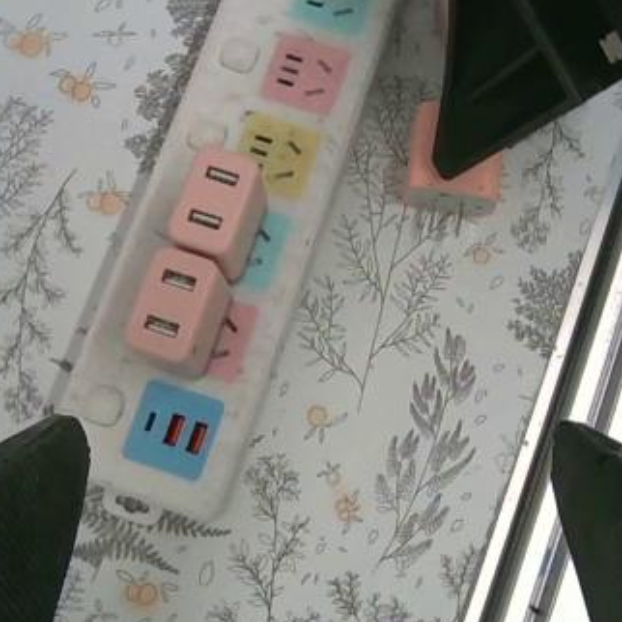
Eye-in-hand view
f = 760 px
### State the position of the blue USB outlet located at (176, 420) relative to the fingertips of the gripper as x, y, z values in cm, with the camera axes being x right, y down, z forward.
[-5.6, 1.4, 16.3]

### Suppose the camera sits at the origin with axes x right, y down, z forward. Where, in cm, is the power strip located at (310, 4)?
[0.0, -15.4, 34.6]

